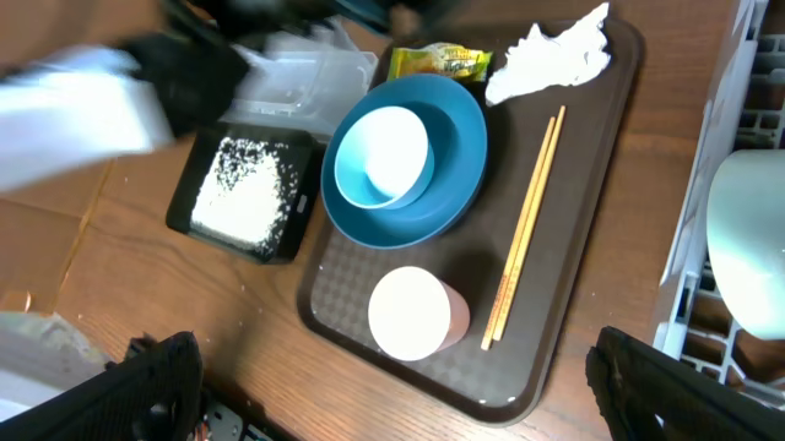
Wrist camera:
Give the vertical distance between the gripper's pointing direction and the brown tray at pixel (x=488, y=381) in the hand-mounted camera view. Give it in cm. Roughly is fine. Number only. Positive means down.
Answer:
22
Which direction and how far sideways to align the fingertips with the yellow-green snack wrapper at pixel (x=445, y=59) in cm? Roughly is fine. Number only. Count right as positive.
Answer:
6
the depth at the tissue at pixel (x=562, y=60) in cm? Roughly is fine. Number only.
Answer:
39
Where does the tissue at pixel (x=562, y=60) sit laterally compared with the fingertips in cm? Roughly is fine. Number only. Positive means right.
Answer:
17
what's the forward distance to the yellow-green snack wrapper at pixel (x=445, y=59) from the fingertips along the gripper's pointing direction
Give it in cm. Roughly is fine. Number only.
Answer:
44
If you want to line up with the brown tray at pixel (x=488, y=381), is it a left or a right move?
Answer:
right
